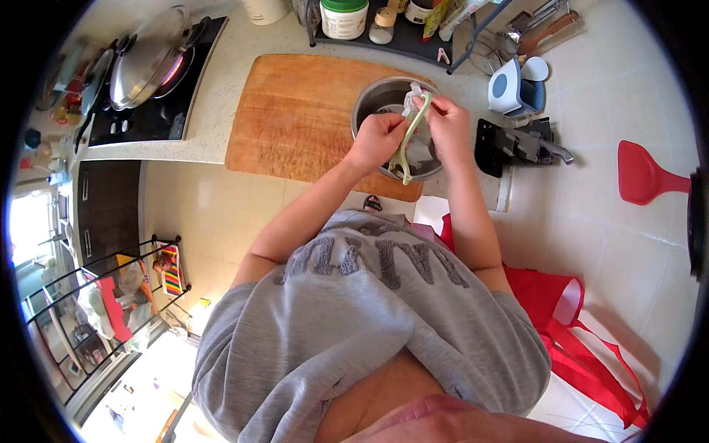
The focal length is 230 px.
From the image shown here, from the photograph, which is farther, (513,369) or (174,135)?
(174,135)

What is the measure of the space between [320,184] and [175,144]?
558mm

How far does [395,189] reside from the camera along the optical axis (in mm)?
504

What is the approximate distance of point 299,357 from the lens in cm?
14.9

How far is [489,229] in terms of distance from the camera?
319 mm

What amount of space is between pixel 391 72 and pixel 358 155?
344 mm

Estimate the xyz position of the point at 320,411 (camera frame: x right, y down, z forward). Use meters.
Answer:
(-0.027, 0.132, 0.120)

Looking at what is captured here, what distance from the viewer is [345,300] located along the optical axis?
205 mm

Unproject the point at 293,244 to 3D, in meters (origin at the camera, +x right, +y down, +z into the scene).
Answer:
(-0.092, 0.026, 0.307)

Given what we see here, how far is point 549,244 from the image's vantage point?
1.188ft

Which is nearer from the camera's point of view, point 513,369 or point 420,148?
point 513,369

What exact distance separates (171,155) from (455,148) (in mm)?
737

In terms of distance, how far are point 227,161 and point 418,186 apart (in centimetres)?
46.5

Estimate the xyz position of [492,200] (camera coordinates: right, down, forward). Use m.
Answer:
(0.380, -0.071, 0.563)

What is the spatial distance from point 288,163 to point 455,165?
0.36 meters

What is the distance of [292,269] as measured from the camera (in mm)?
232

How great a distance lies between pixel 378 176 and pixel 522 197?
38.7cm

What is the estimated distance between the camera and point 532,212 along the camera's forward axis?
0.43 m

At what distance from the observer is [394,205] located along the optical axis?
1.41 meters

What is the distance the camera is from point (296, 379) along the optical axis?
12.1 centimetres
